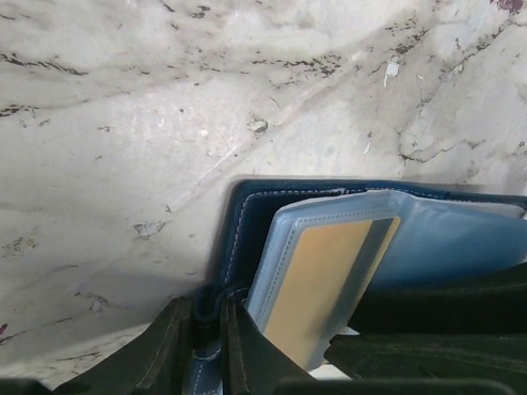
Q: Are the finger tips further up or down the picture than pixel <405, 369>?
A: Up.
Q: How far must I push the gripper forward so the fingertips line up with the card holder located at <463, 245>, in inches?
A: Approximately 1.6 in.
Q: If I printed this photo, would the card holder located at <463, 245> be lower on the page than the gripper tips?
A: No.
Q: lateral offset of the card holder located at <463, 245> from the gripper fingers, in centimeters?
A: Right: 11.2 cm.
